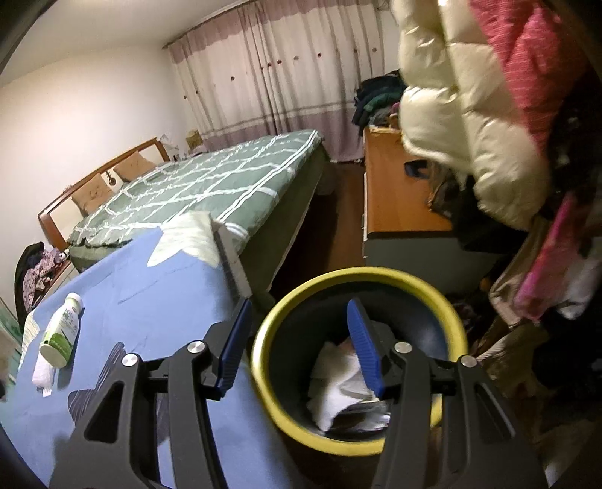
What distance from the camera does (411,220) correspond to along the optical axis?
565 mm

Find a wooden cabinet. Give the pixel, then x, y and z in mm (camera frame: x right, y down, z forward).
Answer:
(391, 195), at (298, -163, 690)

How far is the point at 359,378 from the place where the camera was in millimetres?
273

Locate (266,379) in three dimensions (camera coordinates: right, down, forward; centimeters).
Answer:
(-3.2, 13.4, 20.4)

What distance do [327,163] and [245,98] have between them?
1537 mm

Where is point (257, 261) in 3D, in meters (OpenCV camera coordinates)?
(-0.159, 0.058, 0.877)

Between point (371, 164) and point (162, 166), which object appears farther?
point (162, 166)

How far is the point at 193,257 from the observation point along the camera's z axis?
0.312m

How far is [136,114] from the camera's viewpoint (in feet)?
6.666

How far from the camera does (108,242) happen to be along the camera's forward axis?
1.011 metres

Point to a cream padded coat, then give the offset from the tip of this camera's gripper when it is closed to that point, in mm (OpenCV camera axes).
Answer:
(462, 124), offset (195, -182, 67)

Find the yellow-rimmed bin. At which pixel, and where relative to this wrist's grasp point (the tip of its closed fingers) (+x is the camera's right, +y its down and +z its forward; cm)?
(262, 380), offset (-3.7, 9.7, 7.2)

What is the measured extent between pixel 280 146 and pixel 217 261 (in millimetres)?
1450

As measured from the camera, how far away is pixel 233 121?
2699 mm

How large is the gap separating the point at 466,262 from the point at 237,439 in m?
0.650

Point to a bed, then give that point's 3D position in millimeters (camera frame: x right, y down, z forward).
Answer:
(210,183), at (-510, -362, 1238)

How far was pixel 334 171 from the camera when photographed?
2.623 meters

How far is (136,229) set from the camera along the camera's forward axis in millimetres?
1000

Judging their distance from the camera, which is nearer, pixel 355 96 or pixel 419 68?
pixel 419 68

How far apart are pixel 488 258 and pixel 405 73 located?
1.702 ft

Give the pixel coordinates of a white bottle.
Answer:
(60, 334)
